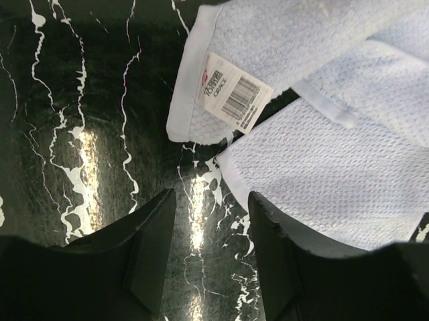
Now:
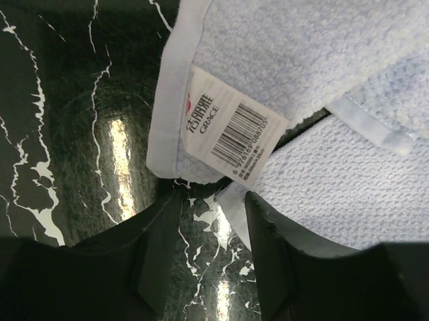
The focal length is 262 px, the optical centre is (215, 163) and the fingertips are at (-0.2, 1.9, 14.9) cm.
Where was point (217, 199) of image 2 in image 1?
[215, 161]
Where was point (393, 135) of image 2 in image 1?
[343, 113]
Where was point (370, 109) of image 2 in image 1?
[326, 93]
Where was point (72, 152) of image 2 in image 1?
[103, 119]
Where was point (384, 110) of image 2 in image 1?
[335, 92]
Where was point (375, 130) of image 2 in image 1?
[330, 109]
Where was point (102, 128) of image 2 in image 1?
[129, 100]
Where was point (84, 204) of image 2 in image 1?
[109, 164]
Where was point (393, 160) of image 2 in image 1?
[343, 133]
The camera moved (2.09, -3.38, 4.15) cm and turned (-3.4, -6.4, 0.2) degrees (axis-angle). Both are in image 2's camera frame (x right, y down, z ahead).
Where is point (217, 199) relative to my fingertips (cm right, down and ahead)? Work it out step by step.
Match in image 1: (215, 161)
Lens distortion: small
Without the rotation = (215, 161) rotated by (3.4, 6.4, -0.2) degrees = (244, 145)
Disparity in y = 145 − 199 = -54 px
Pixels from centre = 145 − 163 = -18 px
Depth = (focal length × move down − pixels from centre × move ahead) ÷ disparity = (262 × (-3.38) − (-18) × 4.15) ÷ (-54) = (-885.56 − (-74.7)) ÷ (-54) = -810.86 ÷ (-54) = 15.0 cm
Right of the camera = (x − centre x) × depth ÷ focal length = (217 − 215) × 15.0 ÷ 262 = 0.1 cm
Down from the camera = (y − centre y) × depth ÷ focal length = (199 − 163) × 15.0 ÷ 262 = 2.1 cm
Offset = (right, down, depth) − fingertips = (0.1, 2.1, 15.0) − (-0.2, 1.9, 14.9) = (0.3, 0.2, 0.1) cm
Is that point where the fingertips would close? yes
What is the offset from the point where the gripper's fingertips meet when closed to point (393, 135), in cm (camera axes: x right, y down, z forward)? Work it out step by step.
Match in image 1: (343, 113)
Lens distortion: small
Without the rotation = (343, 113) rotated by (3.4, 6.4, -0.2) degrees = (383, 92)
Disparity in y = 92 − 135 = -43 px
Pixels from centre = 92 − 163 = -71 px
Depth = (focal length × move down − pixels from centre × move ahead) ÷ disparity = (262 × (-3.38) − (-71) × 4.15) ÷ (-43) = (-885.56 − (-294.65)) ÷ (-43) = -590.91 ÷ (-43) = 13.7 cm
Right of the camera = (x − centre x) × depth ÷ focal length = (393 − 215) × 13.7 ÷ 262 = 9.3 cm
Down from the camera = (y − centre y) × depth ÷ focal length = (135 − 163) × 13.7 ÷ 262 = -1.5 cm
Offset = (right, down, depth) − fingertips = (9.3, -1.5, 13.7) − (-0.2, 1.9, 14.9) = (9.5, -3.4, -1.2) cm
Is that point where the fingertips would close? no
